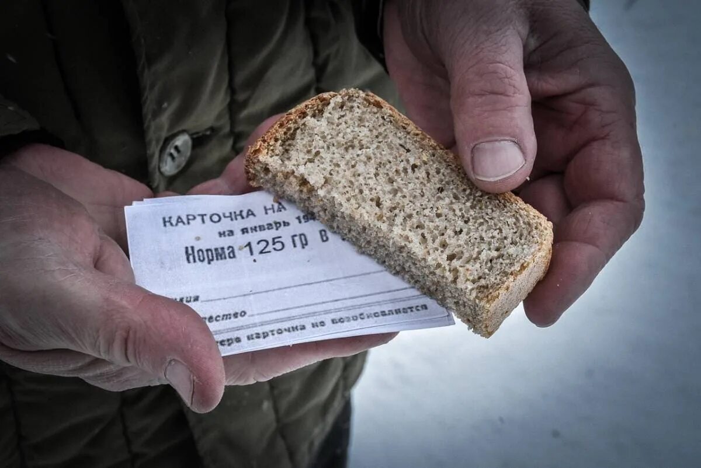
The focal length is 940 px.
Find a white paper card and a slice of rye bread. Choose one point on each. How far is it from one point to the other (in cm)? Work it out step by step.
White paper card: pixel (267, 273), depth ≈ 35.4 cm
Slice of rye bread: pixel (405, 203), depth ≈ 36.2 cm
Offset across the image ≈ 5.8 cm
Depth offset = 36.2 - 35.4 = 0.8 cm
Total distance = sqrt(offset across the image^2 + depth offset^2) = sqrt(5.8^2 + 0.8^2) = 5.9 cm
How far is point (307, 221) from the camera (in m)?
0.375
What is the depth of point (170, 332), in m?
0.285
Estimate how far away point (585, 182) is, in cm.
37.8
